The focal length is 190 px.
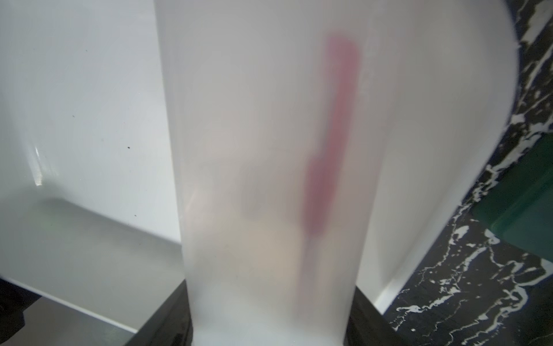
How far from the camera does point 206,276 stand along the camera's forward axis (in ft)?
0.285

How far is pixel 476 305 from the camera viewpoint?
17.6 centimetres

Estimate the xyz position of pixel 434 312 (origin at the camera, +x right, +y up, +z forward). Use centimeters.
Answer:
(16.2, -12.5, 18.8)

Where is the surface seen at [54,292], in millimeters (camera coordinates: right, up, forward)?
(-174, -89, 157)

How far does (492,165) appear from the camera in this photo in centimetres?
13.4

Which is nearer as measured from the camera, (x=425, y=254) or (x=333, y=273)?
(x=333, y=273)

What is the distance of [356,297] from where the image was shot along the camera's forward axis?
72 mm

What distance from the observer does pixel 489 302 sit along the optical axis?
0.567ft

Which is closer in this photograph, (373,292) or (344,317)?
(344,317)

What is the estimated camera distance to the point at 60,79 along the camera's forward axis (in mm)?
159

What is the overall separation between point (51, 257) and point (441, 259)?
13.46 inches

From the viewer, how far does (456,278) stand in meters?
0.170

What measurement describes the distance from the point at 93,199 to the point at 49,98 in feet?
0.303

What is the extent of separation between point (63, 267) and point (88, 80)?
15.1 cm

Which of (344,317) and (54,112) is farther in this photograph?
(54,112)

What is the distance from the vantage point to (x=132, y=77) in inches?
5.70

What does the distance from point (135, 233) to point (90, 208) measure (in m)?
0.055

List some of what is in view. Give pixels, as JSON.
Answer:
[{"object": "frosted pencil case", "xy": [269, 179]}]
